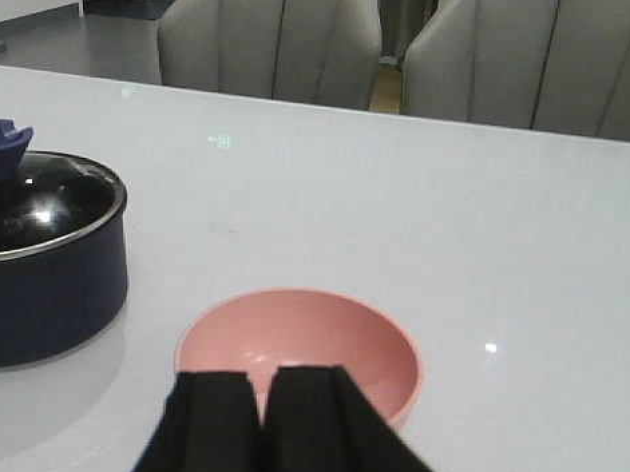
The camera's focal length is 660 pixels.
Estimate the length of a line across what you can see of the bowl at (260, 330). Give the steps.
Actual size ~ 13.1 cm
Edge pixels: (181, 340), (420, 366)
Size in the image = sqrt((420 - 181)**2 + (366 - 340)**2) = 240 px
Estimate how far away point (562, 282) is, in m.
0.54
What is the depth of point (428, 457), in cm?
37.3
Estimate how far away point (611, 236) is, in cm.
60.8
